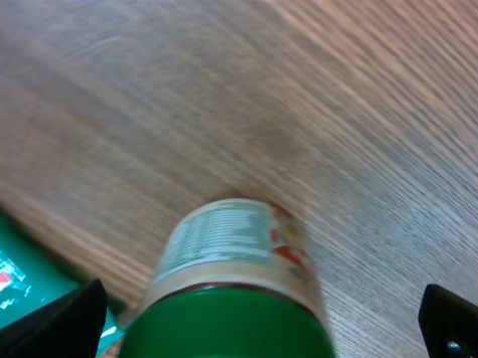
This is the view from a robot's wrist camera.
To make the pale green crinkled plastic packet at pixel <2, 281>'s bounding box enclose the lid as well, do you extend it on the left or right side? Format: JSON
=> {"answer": "right"}
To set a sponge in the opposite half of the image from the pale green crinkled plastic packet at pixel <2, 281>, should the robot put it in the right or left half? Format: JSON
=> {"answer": "right"}
